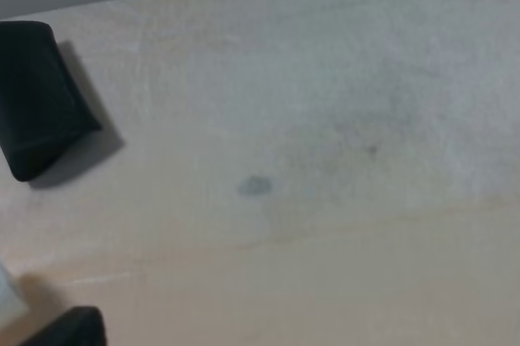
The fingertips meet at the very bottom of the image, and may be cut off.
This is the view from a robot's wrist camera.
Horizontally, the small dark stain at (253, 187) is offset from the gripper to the left.
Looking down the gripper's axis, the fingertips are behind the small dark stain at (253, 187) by 329mm.
